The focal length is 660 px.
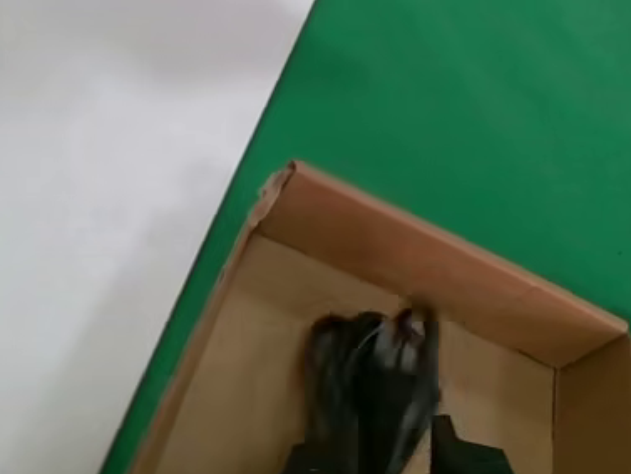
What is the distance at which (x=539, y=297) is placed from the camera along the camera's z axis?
28.9 cm

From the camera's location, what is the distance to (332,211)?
276 mm

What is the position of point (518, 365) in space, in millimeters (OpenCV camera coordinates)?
(100, 63, 322)

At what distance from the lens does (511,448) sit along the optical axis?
0.30 meters

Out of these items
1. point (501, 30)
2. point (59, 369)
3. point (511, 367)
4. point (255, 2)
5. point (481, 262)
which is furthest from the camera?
point (501, 30)

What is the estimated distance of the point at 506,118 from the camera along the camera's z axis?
0.41 metres

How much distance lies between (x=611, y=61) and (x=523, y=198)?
0.20m

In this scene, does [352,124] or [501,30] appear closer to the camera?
[352,124]

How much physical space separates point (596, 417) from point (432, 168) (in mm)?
152

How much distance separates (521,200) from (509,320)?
9.9 cm

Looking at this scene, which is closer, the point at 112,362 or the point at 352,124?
the point at 112,362

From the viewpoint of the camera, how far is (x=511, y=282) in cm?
28.6

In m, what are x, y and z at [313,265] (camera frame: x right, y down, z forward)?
(0.000, 0.013, 0.301)

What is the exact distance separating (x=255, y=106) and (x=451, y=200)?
0.12 m

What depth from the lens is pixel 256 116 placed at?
12.88 inches

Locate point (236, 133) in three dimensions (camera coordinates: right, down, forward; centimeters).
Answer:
(-3.8, -5.0, 31.7)

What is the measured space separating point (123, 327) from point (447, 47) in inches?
10.92

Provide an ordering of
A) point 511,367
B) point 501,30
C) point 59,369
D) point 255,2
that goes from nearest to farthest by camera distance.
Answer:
point 59,369 → point 511,367 → point 255,2 → point 501,30

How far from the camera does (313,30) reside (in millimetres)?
374

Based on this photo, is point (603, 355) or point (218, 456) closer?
point (218, 456)

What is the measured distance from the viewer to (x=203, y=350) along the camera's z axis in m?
0.26

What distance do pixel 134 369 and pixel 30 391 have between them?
1.36 inches

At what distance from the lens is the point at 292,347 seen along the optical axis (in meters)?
0.28
